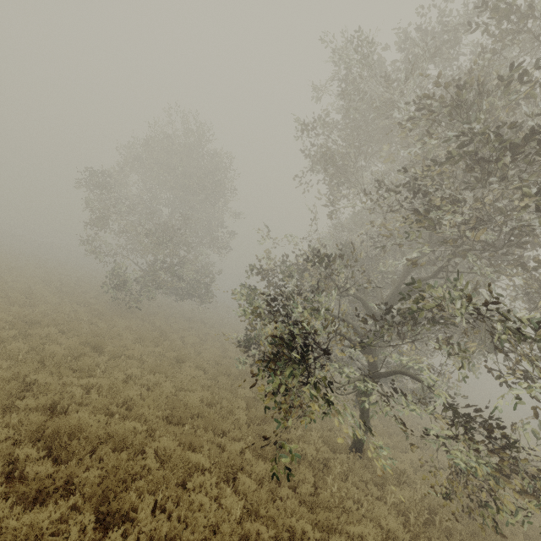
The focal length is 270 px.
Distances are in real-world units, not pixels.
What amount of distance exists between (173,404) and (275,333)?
15.7 feet

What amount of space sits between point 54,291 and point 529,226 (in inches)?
976

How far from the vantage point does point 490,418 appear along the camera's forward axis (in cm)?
650

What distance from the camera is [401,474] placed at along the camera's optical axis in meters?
9.06

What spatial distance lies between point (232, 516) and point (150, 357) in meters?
9.04

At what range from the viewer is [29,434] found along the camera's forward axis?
587 centimetres

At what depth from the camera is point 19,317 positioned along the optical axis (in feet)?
39.6

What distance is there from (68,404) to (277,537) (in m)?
6.36

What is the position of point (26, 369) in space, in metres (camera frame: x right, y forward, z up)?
(-7.04, 7.80, -2.87)

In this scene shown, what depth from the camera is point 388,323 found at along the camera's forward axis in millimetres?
7160

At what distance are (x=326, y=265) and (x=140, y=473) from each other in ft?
22.3

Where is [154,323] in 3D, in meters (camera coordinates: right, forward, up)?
(-8.02, 18.66, -3.64)

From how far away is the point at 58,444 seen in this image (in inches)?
221

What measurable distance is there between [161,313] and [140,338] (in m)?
8.34

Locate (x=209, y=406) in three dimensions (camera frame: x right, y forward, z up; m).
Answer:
(-2.24, 9.90, -4.96)

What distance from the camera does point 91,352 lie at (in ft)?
36.7

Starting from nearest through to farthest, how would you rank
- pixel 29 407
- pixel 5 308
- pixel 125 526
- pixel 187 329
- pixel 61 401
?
1. pixel 125 526
2. pixel 29 407
3. pixel 61 401
4. pixel 5 308
5. pixel 187 329

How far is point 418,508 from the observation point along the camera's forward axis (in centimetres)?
755

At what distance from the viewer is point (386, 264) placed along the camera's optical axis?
36.1 ft

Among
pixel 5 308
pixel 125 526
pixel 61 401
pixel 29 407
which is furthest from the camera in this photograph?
pixel 5 308

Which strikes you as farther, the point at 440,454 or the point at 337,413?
the point at 440,454

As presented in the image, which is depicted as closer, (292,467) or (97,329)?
(292,467)
